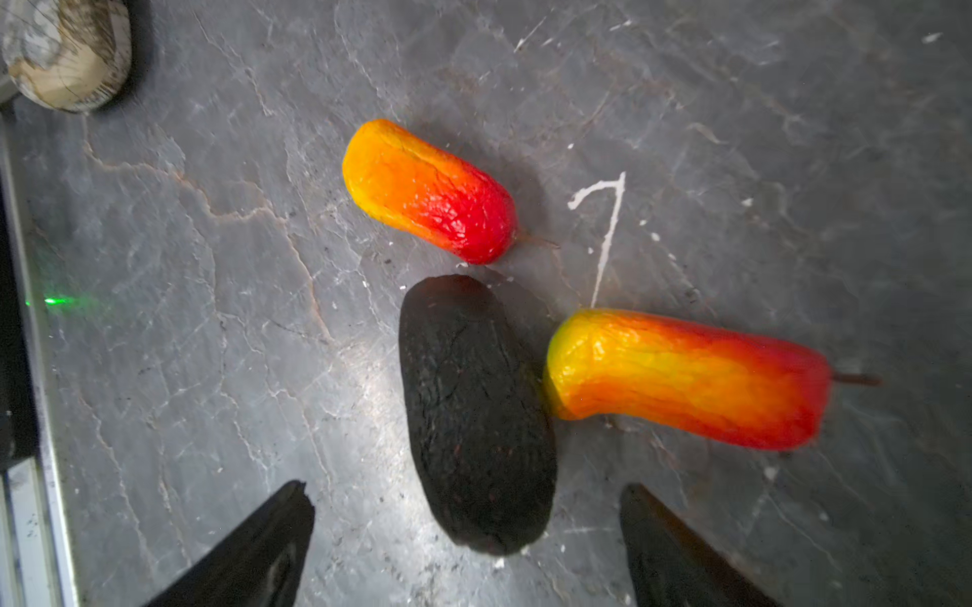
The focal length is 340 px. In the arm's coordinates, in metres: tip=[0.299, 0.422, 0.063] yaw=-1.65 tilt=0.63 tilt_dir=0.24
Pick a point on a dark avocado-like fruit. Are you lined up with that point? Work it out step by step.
Dark avocado-like fruit: pixel (481, 435)
Where the gripper would land if it went straight down: (473, 482)
Offset right in the picture ≈ 0.002 m
Offset up in the picture ≈ 0.012 m
Picture right, in the arm's axes = (cos(yaw), sin(yaw)) = (cos(-1.65), sin(-1.65)) = (-0.079, -0.997)
Picture up, in the arm's axes = (-sin(yaw), cos(yaw)) = (0.997, -0.079)
Move = offset right * picture right + offset up * picture up = 0.002 * (-0.079, -0.997) + 0.012 * (0.997, -0.079) = (0.012, -0.003) m
New position = tip + move = (0.299, 0.422) + (0.012, -0.003) = (0.311, 0.419) m
Length of the move = sqrt(0.012^2 + (-0.003)^2) = 0.012 m
Lined up (within 0.02 m)? 0.012 < 0.02, so yes
